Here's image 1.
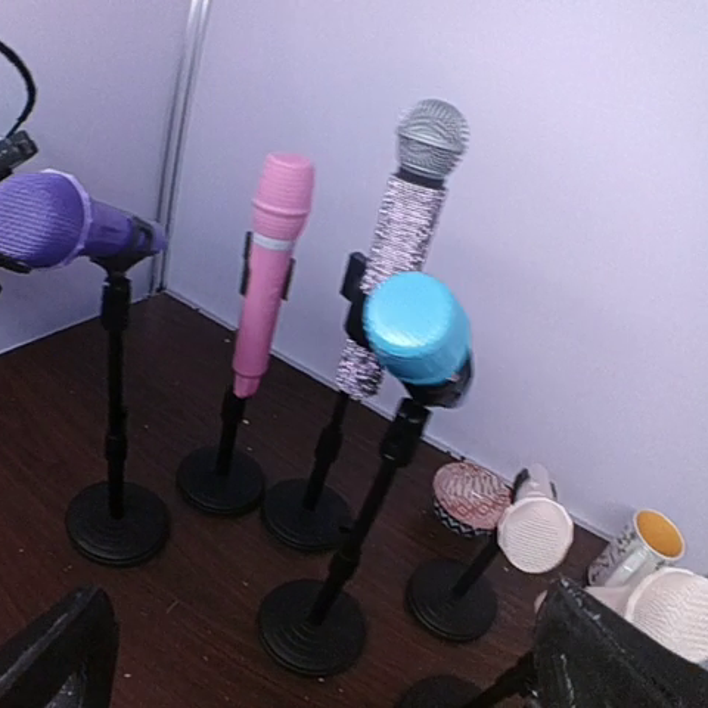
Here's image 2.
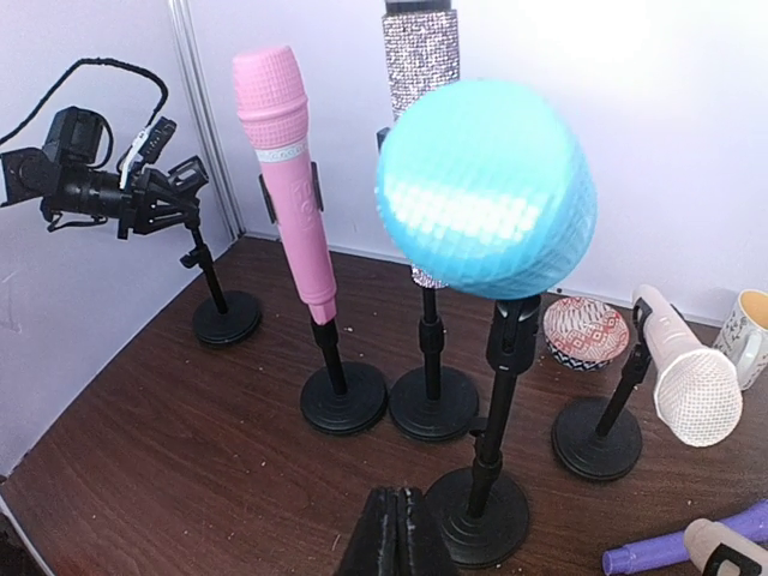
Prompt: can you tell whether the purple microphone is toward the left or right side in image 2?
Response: right

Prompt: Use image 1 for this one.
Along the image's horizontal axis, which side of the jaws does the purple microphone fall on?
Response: left

